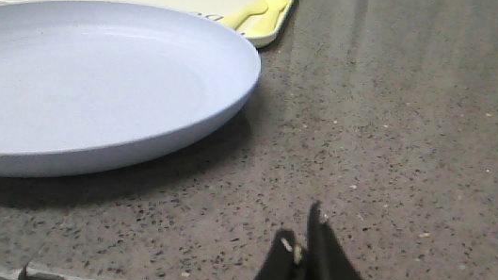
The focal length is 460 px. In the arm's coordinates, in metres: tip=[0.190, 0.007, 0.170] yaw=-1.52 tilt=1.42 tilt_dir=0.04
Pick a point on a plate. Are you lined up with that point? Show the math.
Plate: at (109, 86)
Where the gripper would land if lowered vertically: below the image
Error right in the image ≈ -0.129 m
Error up in the image ≈ 0.207 m
Image right, in the arm's axes = (cos(yaw), sin(yaw)) = (cos(-1.52), sin(-1.52)) = (0.051, -0.999)
Image up, in the arm's axes = (-sin(yaw), cos(yaw)) = (0.999, 0.051)
Move = error right × image right + error up × image up = -0.129 × (0.051, -0.999) + 0.207 × (0.999, 0.051) = (0.200, 0.139) m
Target = tip + move = (0.190, 0.007) + (0.200, 0.139) = (0.390, 0.146) m
Length of the move = √(0.200² + 0.139²) = 0.244 m
Lined up (within 0.02 m)? 0.244 ≥ 0.02, so no
